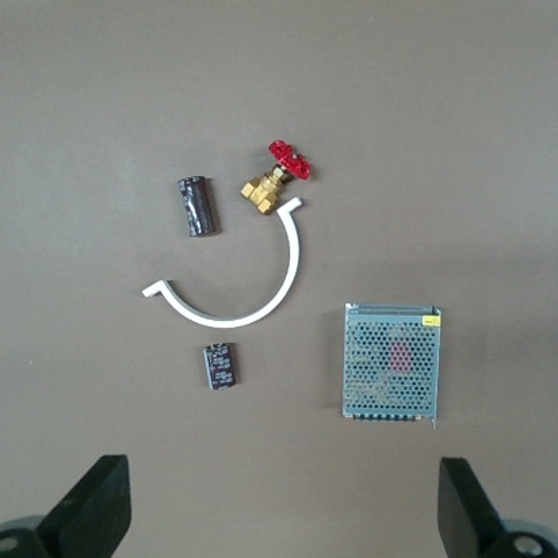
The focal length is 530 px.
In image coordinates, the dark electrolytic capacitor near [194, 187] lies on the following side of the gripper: left.
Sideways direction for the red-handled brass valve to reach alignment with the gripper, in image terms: right.
